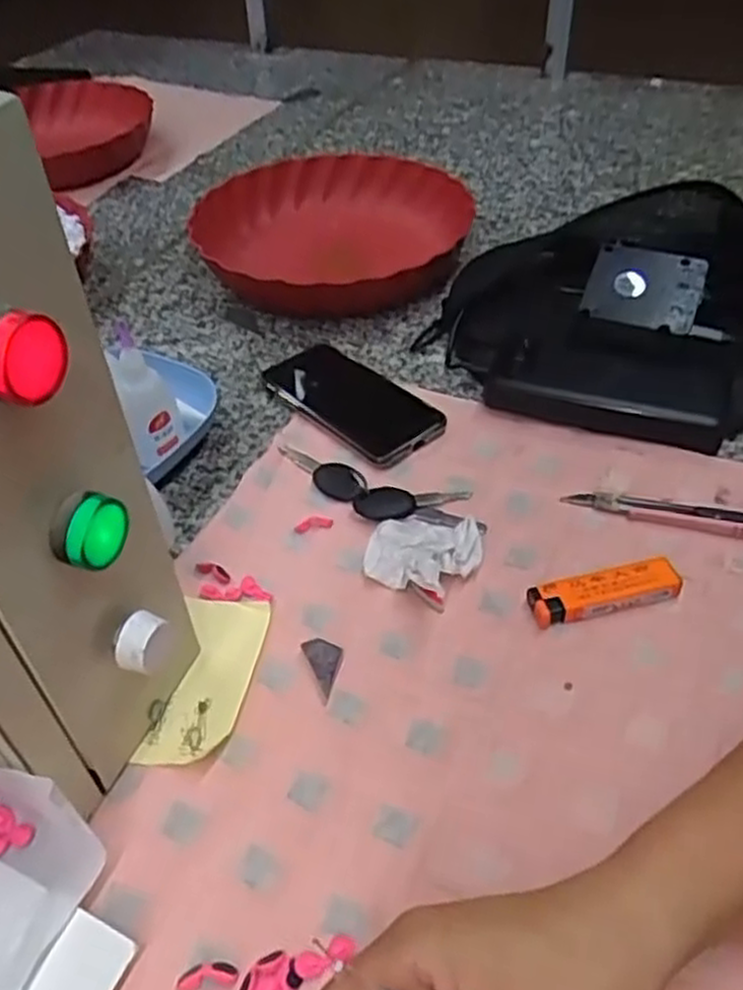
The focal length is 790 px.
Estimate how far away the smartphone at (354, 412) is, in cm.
56.9
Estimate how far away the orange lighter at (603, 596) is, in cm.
43.1
